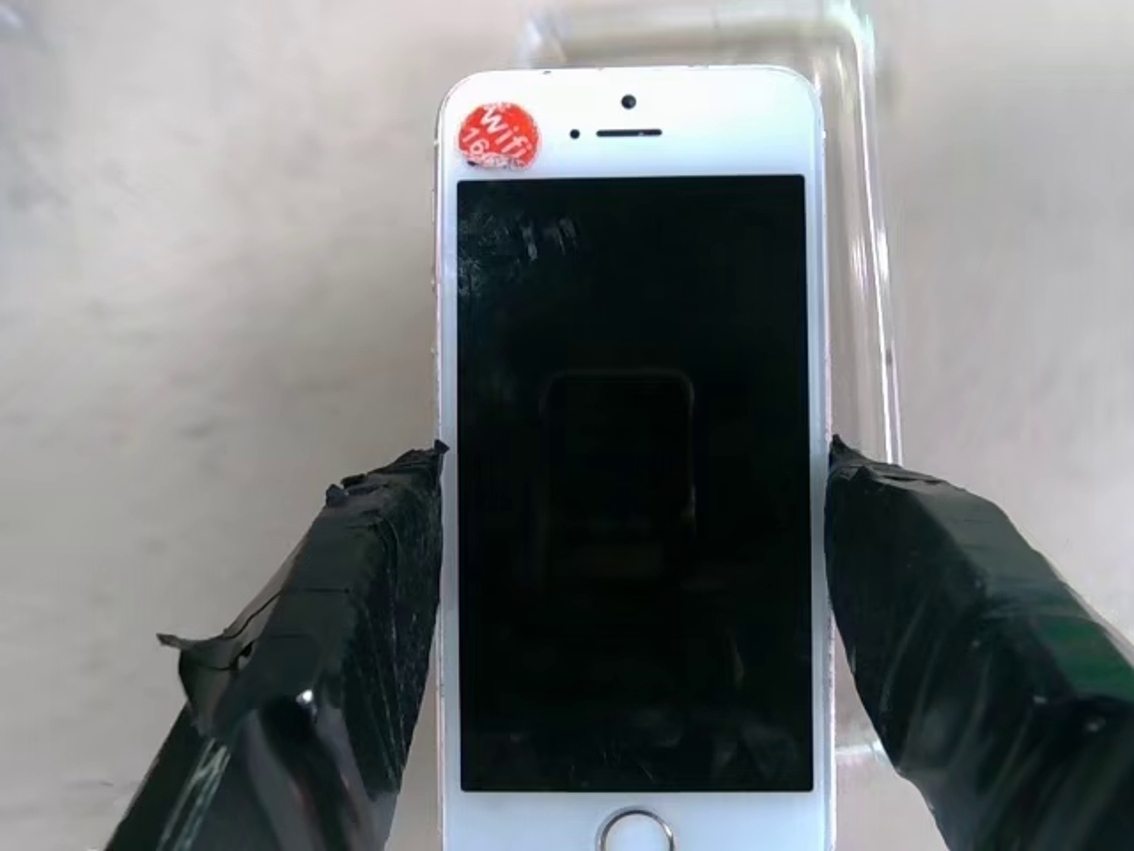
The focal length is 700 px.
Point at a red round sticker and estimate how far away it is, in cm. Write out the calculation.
Pixel: (498, 132)
Opposite edges: (458, 135), (539, 135)
Size in pixels = 539 - 458 = 81 px
Actual size ≈ 1.1 cm
Distance = focal length · actual size / size in pixels = 700 · 1.1 / 81 = 9.5 cm
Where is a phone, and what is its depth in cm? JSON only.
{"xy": [631, 477], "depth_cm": 9.3}
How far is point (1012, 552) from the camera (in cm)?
6.4
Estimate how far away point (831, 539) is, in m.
0.091
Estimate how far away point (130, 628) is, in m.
0.119
